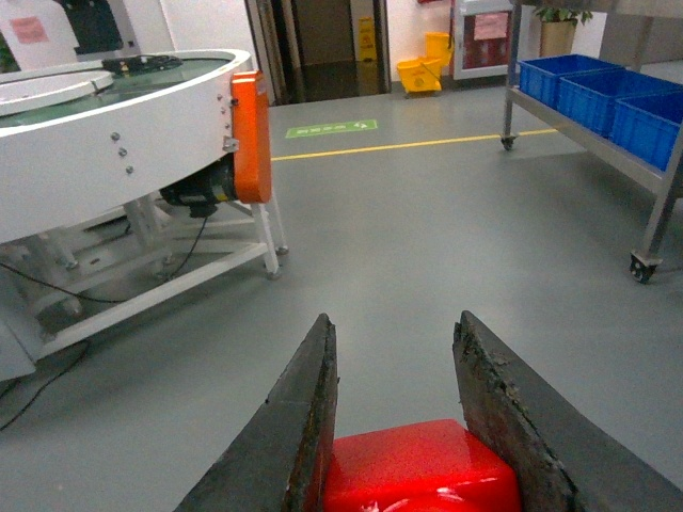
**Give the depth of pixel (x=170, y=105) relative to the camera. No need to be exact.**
Pixel (x=170, y=105) sits about 1.2m away.

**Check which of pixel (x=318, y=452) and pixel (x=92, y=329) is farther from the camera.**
Pixel (x=92, y=329) is farther.

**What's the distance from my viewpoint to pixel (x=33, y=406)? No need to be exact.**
Looks like 1.4m.

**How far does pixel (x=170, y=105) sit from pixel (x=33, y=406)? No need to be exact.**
They're about 1.1m apart.

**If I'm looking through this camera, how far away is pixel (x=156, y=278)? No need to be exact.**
About 1.9m.

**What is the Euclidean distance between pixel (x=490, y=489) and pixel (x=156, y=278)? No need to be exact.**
roughly 2.0m

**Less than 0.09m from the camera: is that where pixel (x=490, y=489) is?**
yes

